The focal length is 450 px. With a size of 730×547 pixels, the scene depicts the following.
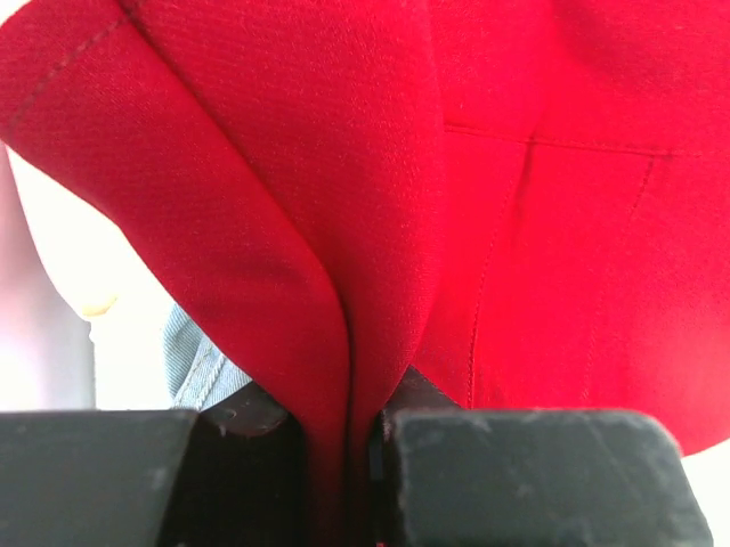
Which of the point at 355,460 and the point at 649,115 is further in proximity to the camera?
the point at 649,115

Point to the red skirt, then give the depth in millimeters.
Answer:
(375,228), 90 millimeters

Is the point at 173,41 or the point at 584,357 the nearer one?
the point at 173,41

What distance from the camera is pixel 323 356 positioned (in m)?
0.085

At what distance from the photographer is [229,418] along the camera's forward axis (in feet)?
0.234

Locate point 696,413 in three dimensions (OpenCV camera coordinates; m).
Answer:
(0.144, 0.059, 0.194)

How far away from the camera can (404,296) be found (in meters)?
0.092

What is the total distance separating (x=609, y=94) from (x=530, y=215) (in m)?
0.055

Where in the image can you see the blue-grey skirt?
[200, 362]

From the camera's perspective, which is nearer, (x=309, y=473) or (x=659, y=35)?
(x=309, y=473)

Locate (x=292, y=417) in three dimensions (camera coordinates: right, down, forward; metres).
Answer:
(-0.014, 0.026, 0.084)

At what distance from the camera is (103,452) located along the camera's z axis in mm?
33

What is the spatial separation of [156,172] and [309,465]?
0.061 metres

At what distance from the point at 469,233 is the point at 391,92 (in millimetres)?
84

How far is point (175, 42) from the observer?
0.081 meters

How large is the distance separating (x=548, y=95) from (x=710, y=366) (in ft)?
0.445

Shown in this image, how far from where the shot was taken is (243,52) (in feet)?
0.271

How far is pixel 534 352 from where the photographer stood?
18.1 cm

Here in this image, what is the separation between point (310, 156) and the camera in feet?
0.289
